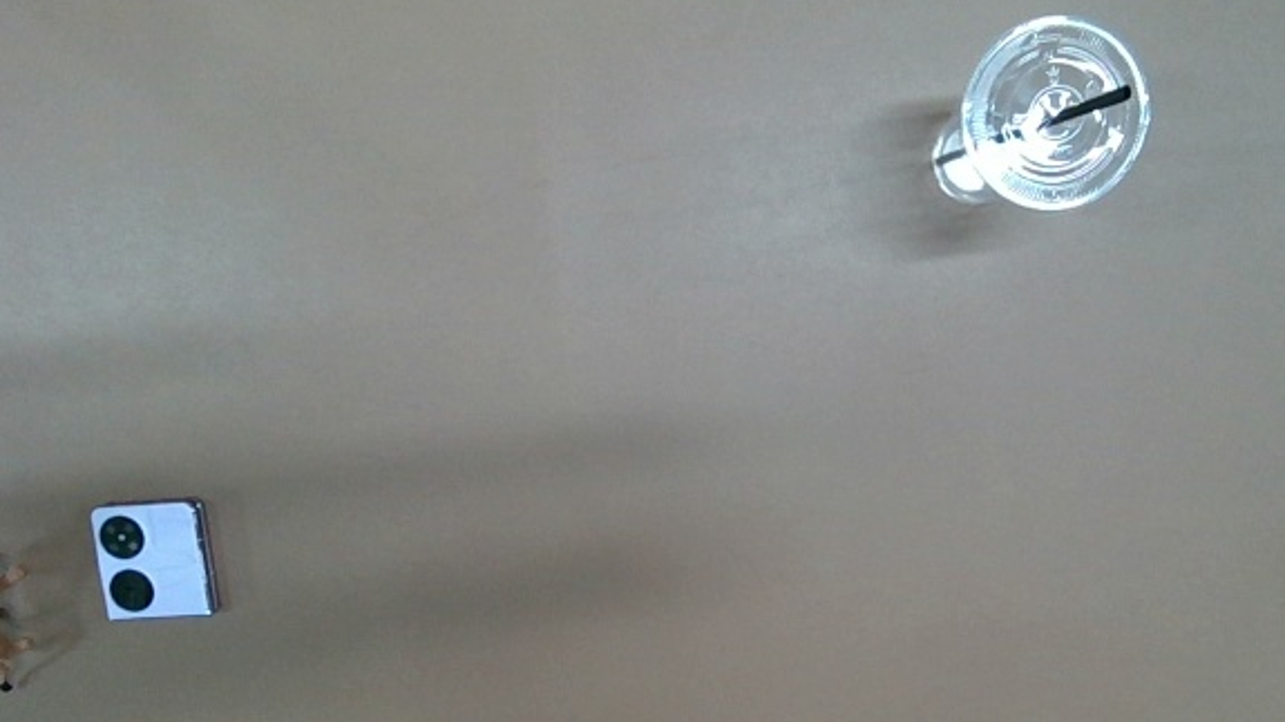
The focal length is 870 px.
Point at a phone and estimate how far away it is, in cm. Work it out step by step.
Location: (150, 544)
Edges: (150, 501), (158, 615)
Apparent size = √((158 − 150)² + (615 − 501)²) = 114 px
Actual size ≈ 8.4 cm
Depth = focal length × actual size ÷ apparent size = 870 × 8.4 ÷ 114 = 64.1 cm
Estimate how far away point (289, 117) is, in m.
0.580
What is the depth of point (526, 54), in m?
0.573
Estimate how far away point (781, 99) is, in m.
0.577
